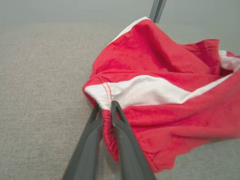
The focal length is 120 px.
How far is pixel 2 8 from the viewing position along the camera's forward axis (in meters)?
0.422

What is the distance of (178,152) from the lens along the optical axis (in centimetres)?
13.6

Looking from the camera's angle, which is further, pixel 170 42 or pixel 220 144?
pixel 170 42

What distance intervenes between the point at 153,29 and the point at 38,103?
0.197 metres

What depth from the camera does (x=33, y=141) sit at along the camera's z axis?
0.124 m

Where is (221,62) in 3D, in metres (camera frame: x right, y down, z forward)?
(0.152, -0.041, 0.192)

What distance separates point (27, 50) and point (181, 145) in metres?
0.278

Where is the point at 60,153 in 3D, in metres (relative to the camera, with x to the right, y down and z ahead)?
(-0.060, 0.065, 0.122)

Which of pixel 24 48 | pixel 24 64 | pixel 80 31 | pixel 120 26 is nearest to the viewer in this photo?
pixel 24 64

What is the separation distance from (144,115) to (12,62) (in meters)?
0.222

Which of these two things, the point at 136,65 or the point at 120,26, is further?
the point at 120,26

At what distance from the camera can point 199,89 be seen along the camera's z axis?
0.159 meters

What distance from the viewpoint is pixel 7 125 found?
12.9cm

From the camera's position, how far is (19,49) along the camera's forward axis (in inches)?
8.33

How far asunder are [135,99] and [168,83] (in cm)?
4.8

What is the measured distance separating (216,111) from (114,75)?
134mm

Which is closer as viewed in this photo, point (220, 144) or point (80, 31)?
point (220, 144)

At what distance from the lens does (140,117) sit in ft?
0.444

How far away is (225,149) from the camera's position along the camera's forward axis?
14.9 centimetres

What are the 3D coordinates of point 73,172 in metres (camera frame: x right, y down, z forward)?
(-0.019, 0.034, 0.050)

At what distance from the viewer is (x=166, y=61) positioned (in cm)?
19.0

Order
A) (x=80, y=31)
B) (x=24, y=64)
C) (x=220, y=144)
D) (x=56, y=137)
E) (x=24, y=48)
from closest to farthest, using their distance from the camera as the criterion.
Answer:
(x=56, y=137) → (x=220, y=144) → (x=24, y=64) → (x=24, y=48) → (x=80, y=31)

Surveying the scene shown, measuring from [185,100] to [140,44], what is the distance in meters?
0.109
